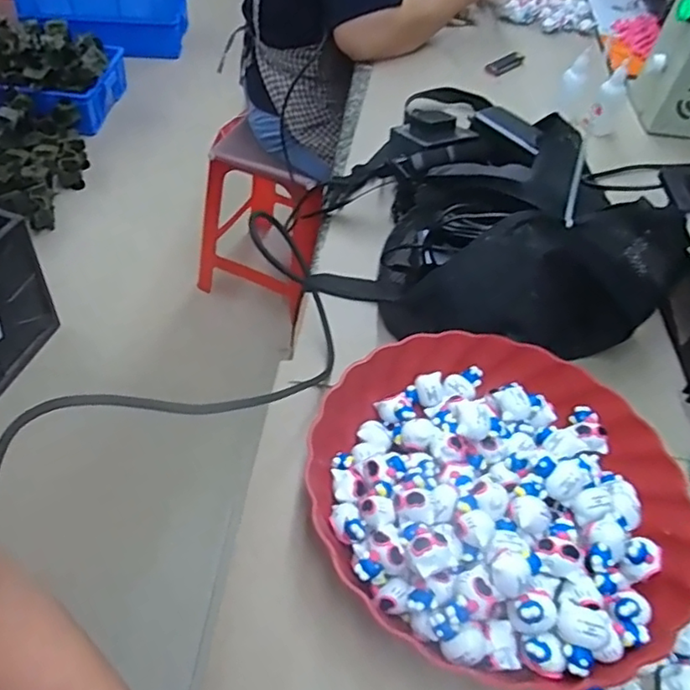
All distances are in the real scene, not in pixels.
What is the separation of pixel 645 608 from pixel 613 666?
44 millimetres

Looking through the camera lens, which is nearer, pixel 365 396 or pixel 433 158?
pixel 365 396

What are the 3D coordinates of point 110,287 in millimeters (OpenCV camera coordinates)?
(-652, -158, 1582)

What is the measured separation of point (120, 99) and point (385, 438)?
2253 mm

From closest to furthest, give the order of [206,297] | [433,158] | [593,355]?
[593,355], [433,158], [206,297]

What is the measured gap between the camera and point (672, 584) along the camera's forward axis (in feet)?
1.21

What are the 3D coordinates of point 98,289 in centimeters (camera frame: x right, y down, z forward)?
(-68.3, -15.3, 157.7)

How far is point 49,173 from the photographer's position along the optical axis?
1799mm

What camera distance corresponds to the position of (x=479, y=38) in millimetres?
1056

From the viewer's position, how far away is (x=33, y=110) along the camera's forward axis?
189.3 cm

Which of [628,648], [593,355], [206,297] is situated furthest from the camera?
[206,297]

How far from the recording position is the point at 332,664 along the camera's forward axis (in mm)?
345

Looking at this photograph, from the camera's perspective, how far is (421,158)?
25.61 inches

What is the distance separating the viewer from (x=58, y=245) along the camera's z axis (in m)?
1.64

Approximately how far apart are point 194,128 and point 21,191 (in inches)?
23.23

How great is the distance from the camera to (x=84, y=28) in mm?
2356

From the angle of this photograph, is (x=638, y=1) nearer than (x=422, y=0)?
No

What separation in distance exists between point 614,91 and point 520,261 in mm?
477

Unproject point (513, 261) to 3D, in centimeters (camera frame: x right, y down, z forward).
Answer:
(13.0, -6.5, 47.2)

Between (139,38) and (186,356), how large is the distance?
173.6cm

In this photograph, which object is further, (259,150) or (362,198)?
(259,150)

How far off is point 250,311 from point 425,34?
2.589 feet

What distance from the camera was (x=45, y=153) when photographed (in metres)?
1.85
